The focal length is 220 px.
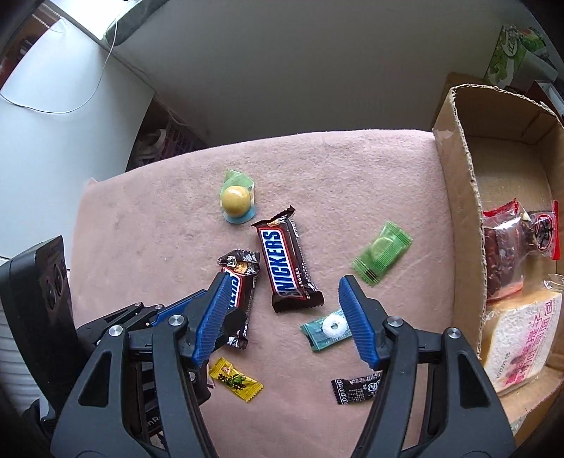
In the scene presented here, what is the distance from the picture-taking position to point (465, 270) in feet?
0.342

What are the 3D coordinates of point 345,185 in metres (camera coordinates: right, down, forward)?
(0.052, -0.030, 0.173)

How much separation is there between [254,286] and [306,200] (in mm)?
85

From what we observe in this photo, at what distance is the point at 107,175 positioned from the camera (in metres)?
0.454

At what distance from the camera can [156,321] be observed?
0.443ft

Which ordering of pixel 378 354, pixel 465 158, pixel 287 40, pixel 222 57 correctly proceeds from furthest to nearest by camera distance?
pixel 222 57 → pixel 287 40 → pixel 465 158 → pixel 378 354

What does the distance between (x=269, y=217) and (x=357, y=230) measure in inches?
2.95

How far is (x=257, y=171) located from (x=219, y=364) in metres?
0.189

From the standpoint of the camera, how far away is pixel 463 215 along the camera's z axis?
0.353ft

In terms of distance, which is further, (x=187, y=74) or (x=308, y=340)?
(x=187, y=74)

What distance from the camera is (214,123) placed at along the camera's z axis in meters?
0.803

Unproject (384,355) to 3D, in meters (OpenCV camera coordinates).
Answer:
(0.036, 0.047, 0.060)

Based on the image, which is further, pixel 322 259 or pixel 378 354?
pixel 322 259

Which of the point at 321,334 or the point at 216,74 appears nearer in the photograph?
the point at 321,334

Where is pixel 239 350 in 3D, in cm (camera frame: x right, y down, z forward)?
(-4.0, 11.7, 17.2)

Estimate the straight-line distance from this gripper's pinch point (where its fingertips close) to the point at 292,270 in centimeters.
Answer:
2.5

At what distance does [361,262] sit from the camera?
15.5cm

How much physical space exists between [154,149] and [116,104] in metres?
0.248

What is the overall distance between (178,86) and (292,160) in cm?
66.4

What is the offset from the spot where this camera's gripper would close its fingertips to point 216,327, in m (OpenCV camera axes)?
(-0.032, 0.011, -0.042)

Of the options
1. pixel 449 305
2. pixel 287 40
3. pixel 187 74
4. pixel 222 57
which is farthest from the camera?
pixel 187 74

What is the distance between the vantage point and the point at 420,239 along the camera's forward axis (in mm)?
146

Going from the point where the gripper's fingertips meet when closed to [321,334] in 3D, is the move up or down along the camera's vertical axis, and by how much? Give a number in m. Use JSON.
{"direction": "down", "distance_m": 0.050}

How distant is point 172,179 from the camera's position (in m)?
0.239

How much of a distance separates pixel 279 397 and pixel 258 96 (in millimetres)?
786

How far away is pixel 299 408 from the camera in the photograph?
142 millimetres

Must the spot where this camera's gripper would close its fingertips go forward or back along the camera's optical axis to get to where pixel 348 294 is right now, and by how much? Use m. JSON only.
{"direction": "back", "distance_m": 0.028}
